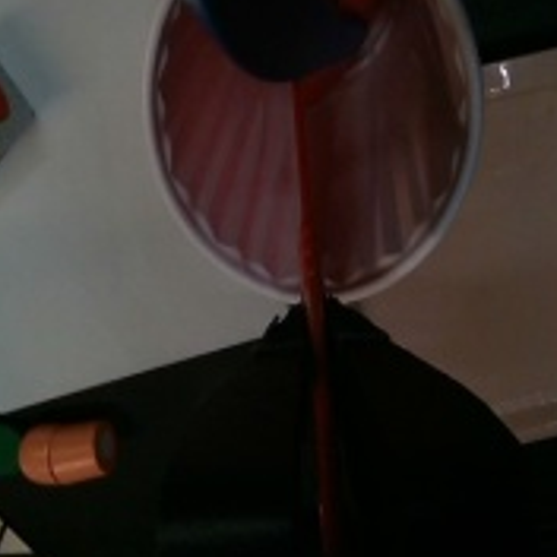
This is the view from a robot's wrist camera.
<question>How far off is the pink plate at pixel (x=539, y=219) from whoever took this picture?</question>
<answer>Around 11.3 inches.</answer>
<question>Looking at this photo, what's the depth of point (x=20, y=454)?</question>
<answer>Point (x=20, y=454) sits about 16.5 inches away.</answer>
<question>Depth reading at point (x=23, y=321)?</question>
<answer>14.8 inches or so.</answer>
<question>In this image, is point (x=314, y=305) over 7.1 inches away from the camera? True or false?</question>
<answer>False</answer>
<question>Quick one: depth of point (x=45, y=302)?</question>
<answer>The depth is 14.3 inches.</answer>
